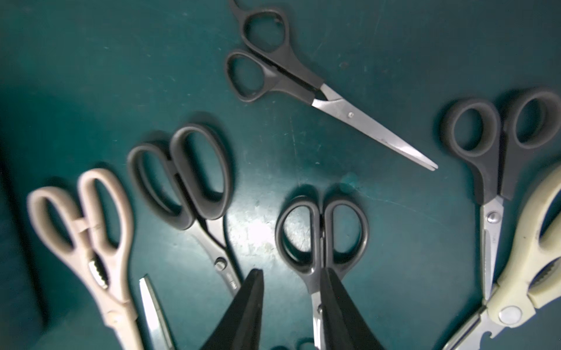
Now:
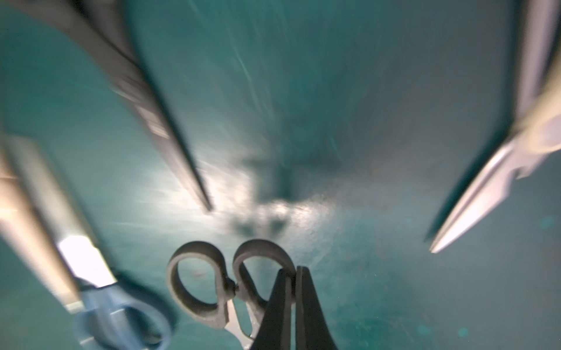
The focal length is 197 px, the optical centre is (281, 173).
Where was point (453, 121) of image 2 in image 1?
[432, 294]
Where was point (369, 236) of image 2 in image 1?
out of view
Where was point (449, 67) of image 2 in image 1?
[426, 261]
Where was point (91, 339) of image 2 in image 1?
out of view
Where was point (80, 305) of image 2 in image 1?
out of view
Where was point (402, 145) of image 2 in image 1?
[394, 305]
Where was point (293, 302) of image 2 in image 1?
on the gripper
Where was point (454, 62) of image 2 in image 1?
[429, 259]
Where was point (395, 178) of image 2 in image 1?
[390, 326]
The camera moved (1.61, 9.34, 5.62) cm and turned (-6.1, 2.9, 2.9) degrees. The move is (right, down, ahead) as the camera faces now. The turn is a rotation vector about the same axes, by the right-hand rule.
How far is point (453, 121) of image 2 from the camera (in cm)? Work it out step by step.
In image 1: (432, 294)
Lens distortion: small, but non-square pixels can throw off triangulation
Depth ~ 11.3 cm
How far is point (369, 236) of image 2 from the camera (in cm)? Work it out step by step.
In image 1: out of view, so can't triangulate
Depth ~ 13.6 cm
